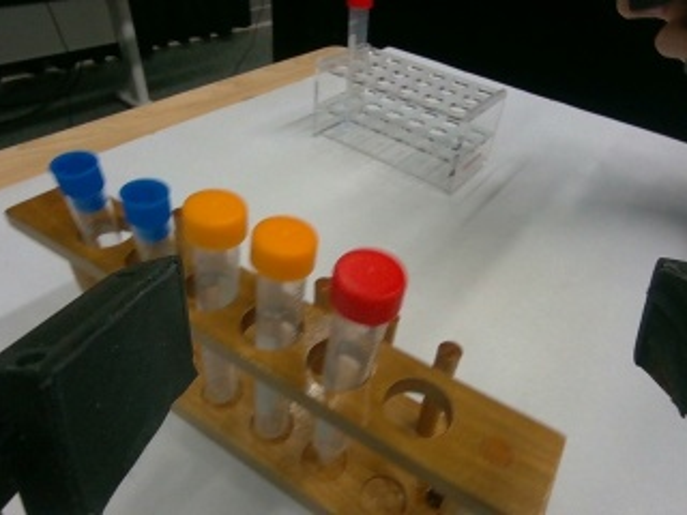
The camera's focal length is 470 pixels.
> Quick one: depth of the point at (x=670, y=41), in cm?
Approximately 28.6 centimetres.
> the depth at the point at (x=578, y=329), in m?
0.292 metres from the camera.
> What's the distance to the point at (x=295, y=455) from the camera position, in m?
It's roughly 0.206 metres from the lens.
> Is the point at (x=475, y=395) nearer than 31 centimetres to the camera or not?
yes
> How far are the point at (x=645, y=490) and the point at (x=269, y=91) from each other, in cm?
Estimated: 54.4 centimetres.
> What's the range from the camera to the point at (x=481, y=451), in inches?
Roughly 5.4 inches.
